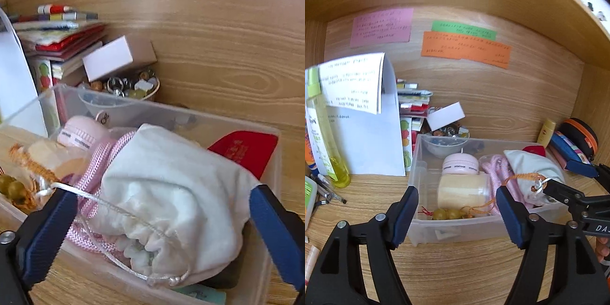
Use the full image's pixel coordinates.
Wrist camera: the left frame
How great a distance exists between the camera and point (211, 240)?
0.116 metres

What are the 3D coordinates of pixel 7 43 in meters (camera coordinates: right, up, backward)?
(-0.183, 0.129, -0.235)

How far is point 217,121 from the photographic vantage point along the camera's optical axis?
0.687 feet

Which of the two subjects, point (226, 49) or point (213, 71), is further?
point (213, 71)

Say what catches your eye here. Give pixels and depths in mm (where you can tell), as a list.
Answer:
- red pouch (243, 148): 182 mm
- clear plastic box (185, 304)
- white drawstring pouch (173, 196): 126 mm

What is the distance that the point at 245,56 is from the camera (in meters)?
0.276

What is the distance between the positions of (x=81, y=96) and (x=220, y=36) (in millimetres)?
190

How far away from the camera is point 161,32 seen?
0.298m

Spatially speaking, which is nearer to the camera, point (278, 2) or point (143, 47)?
point (278, 2)

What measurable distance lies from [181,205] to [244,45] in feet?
0.792

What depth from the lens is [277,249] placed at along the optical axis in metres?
0.076

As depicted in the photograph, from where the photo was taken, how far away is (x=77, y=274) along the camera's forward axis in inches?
6.99

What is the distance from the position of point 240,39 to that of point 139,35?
14.2cm

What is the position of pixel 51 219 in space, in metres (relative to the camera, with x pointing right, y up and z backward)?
(-0.038, -0.026, -0.083)

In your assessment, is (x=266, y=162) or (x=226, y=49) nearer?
(x=266, y=162)

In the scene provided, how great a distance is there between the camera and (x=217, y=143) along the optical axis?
20.0 centimetres

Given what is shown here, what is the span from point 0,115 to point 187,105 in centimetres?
31.4

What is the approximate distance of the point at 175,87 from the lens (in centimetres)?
34.0
